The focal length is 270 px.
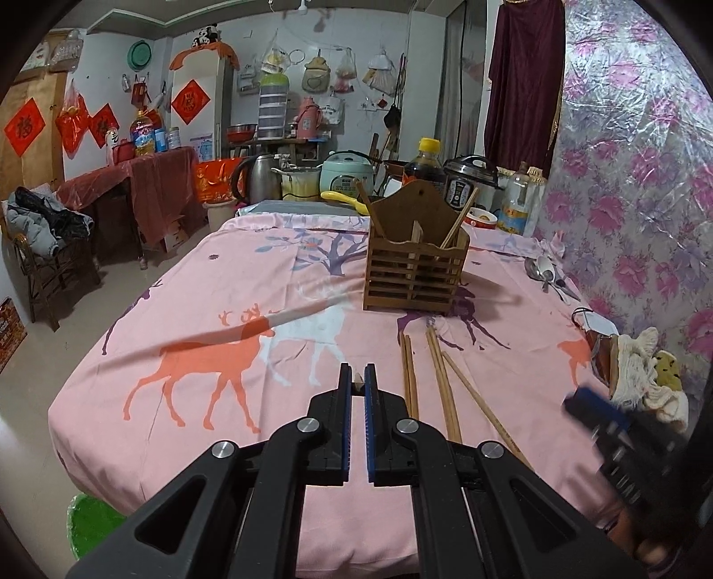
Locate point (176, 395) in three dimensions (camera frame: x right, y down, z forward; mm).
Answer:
(-210, 106, 253)

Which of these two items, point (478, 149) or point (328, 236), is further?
point (478, 149)

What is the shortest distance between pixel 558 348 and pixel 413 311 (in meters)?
0.267

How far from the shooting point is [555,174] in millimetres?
643

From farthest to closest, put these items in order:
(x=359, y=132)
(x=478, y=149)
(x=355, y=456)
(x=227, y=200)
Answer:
(x=359, y=132), (x=227, y=200), (x=478, y=149), (x=355, y=456)

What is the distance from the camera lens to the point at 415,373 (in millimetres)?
330

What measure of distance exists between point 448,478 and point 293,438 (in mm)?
44

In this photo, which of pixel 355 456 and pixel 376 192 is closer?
pixel 355 456

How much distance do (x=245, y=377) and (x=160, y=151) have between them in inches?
76.91

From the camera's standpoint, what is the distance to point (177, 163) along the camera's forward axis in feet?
4.874

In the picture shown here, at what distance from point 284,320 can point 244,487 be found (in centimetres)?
33.3

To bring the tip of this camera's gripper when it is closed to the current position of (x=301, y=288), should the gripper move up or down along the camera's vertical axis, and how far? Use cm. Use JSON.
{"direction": "up", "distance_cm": 6.0}

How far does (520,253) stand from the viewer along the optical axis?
72.1 cm

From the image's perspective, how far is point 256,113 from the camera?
6.599ft

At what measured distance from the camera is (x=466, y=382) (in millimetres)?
318

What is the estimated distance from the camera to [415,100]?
185.7 centimetres

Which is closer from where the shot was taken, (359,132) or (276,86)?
(276,86)

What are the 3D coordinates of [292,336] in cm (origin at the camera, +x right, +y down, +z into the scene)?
(-8.8, 4.5, 36.3)

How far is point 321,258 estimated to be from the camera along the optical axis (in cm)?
55.7

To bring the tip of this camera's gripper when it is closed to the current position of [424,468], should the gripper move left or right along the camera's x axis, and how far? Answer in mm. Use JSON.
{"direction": "right", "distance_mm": 17}

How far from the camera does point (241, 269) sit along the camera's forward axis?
501 millimetres

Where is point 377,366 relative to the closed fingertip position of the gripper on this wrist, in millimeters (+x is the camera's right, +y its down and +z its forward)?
(24, 43, 203)

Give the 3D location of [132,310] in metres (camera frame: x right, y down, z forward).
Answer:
(-0.395, 0.012, 0.360)

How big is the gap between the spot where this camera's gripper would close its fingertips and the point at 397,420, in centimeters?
5.1

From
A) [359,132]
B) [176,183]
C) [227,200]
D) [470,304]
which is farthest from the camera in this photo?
[359,132]

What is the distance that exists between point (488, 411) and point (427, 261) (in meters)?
0.224
